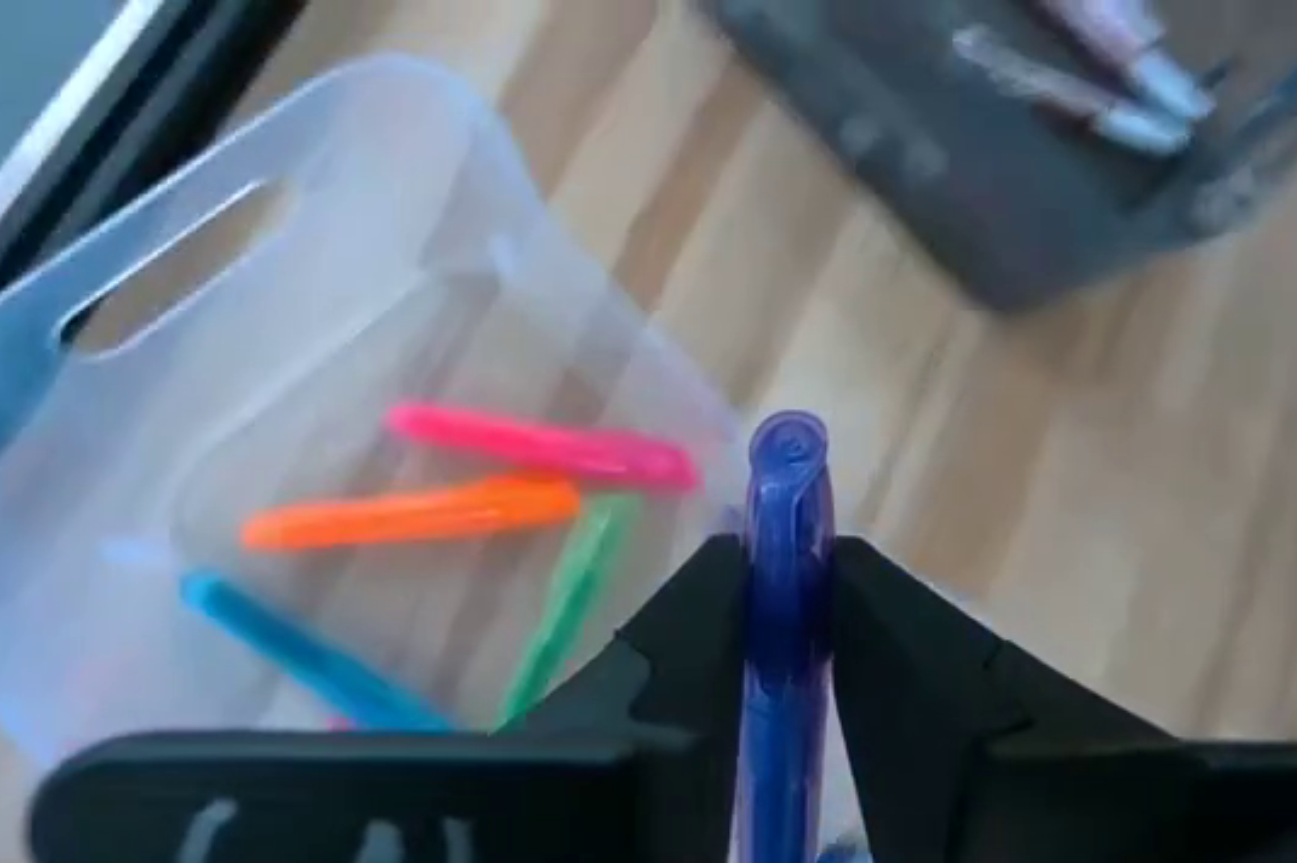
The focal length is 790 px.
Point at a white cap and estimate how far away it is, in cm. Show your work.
Position in the image: (1160, 76)
Endpoints: (1137, 59), (1204, 115)
Size in the image = sqrt((1204 - 1137)**2 + (115 - 59)**2) = 87 px
Actual size ~ 2.8 cm
Distance = focal length * actual size / size in the image = 790 * 2.8 / 87 = 25.4 cm
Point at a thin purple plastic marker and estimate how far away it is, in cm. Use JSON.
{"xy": [786, 488], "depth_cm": 9.5}
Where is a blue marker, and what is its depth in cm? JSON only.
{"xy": [345, 682], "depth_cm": 20.0}
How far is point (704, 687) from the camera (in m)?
0.065
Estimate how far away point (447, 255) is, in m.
0.229
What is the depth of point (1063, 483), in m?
0.247
